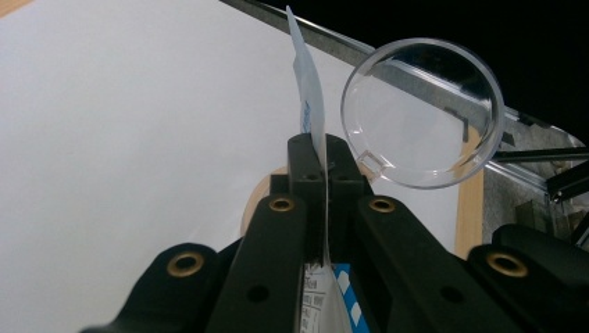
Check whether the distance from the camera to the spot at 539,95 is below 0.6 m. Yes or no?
no
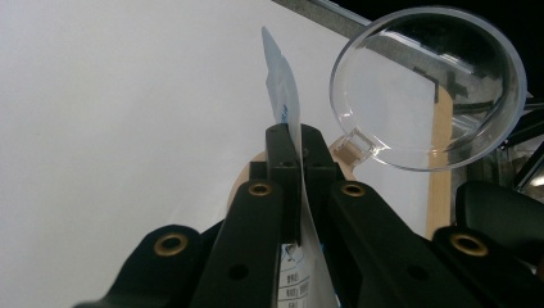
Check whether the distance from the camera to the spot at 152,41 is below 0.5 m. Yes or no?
yes
